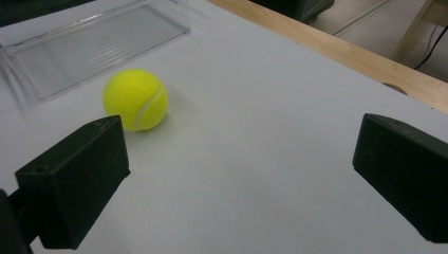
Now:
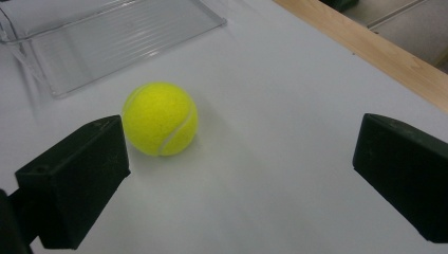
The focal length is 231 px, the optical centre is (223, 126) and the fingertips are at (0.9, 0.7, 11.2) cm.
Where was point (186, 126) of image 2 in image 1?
[157, 100]
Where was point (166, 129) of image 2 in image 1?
[140, 101]
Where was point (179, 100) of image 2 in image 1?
[149, 78]
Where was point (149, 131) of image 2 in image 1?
[126, 104]
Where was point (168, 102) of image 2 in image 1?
[140, 80]
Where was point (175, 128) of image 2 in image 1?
[148, 100]
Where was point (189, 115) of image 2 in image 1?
[159, 91]
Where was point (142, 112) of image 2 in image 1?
[118, 89]
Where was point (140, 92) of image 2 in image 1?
[116, 76]
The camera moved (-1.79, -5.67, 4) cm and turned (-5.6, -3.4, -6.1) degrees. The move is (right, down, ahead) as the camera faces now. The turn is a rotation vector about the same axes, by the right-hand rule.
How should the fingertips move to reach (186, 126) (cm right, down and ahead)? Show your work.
Same point in image 1: (157, 100)
Lens distortion: small
Corrected for the turn = (157, 100) rotated by (5.6, 3.4, 6.1) degrees = (175, 71)
Parallax in y = 71 - 126 = -55 px
Pixels from centre = 71 - 126 = -55 px
Depth = (focal length * move down - pixels from centre * move ahead) / parallax = (231 * (-5.67) - (-55) * 4) / (-55) = (-1309.77 - (-220)) / (-55) = -1089.77 / (-55) = 19.8 cm
Right of the camera = (x - centre x) * depth / focal length = (186 - 223) * 19.8 / 231 = -3.2 cm
Down from the camera = (y - centre y) * depth / focal length = (126 - 126) * 19.8 / 231 = 0.0 cm
Offset = (right, down, depth) - fingertips = (-3.2, 0.0, 19.8) - (0.9, 0.7, 11.2) = (-4.1, -0.7, 8.6) cm
Between the fingers? no
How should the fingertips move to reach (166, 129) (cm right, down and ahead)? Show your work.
Same point in image 1: (140, 101)
Lens distortion: small
Corrected for the turn = (140, 101) rotated by (5.6, 3.4, 6.1) degrees = (158, 71)
Parallax in y = 71 - 129 = -58 px
Pixels from centre = 71 - 126 = -55 px
Depth = (focal length * move down - pixels from centre * move ahead) / parallax = (231 * (-5.67) - (-55) * 4) / (-58) = (-1309.77 - (-220)) / (-58) = -1089.77 / (-58) = 18.8 cm
Right of the camera = (x - centre x) * depth / focal length = (166 - 223) * 18.8 / 231 = -4.6 cm
Down from the camera = (y - centre y) * depth / focal length = (129 - 126) * 18.8 / 231 = 0.2 cm
Offset = (right, down, depth) - fingertips = (-4.6, 0.2, 18.8) - (0.9, 0.7, 11.2) = (-5.5, -0.5, 7.6) cm
Between the fingers? no
